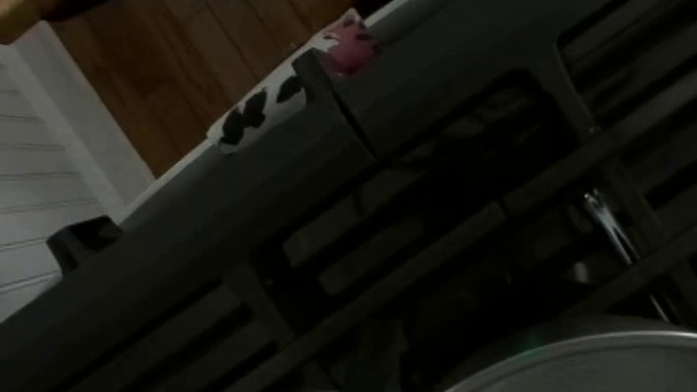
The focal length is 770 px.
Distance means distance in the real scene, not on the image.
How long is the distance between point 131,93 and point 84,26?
0.409ft

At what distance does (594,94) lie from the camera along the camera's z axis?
31.6 cm

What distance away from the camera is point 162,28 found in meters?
1.339

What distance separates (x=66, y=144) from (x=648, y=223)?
1.036 m

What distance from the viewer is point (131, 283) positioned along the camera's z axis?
324mm

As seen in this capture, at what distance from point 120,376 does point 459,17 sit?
21.1cm

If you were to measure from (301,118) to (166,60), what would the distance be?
108.8 cm

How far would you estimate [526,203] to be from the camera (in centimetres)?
29.2

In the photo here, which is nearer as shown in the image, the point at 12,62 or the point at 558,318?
the point at 558,318

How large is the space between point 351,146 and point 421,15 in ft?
0.539

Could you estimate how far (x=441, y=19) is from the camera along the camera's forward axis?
0.981 feet

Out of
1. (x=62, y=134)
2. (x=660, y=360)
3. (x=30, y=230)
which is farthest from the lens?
(x=62, y=134)

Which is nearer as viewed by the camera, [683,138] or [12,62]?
[683,138]

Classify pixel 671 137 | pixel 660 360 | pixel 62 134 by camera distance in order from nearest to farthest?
pixel 660 360, pixel 671 137, pixel 62 134

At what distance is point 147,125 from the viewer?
4.519 ft

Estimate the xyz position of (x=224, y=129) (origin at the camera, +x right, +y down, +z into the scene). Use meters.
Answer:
(-0.073, -0.040, 0.486)

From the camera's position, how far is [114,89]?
136.8 centimetres

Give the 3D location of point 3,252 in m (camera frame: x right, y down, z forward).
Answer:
(-0.365, 0.063, 0.886)

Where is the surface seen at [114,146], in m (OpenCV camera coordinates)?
(-0.370, -0.076, 1.315)

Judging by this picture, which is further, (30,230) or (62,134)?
(62,134)

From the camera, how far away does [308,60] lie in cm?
39.4

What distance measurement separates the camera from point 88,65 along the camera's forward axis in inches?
53.79

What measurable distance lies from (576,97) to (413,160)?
0.234ft
